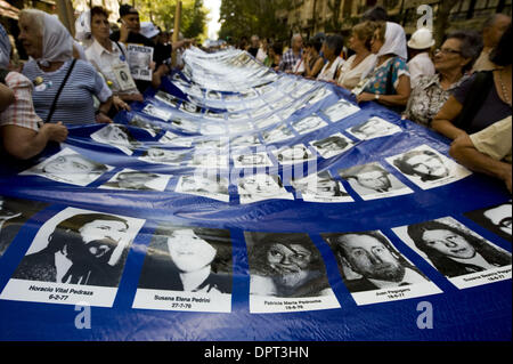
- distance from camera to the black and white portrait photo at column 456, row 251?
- 1.09 m
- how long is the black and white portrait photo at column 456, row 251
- 0.38 m
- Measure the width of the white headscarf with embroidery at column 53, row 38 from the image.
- 0.26 m
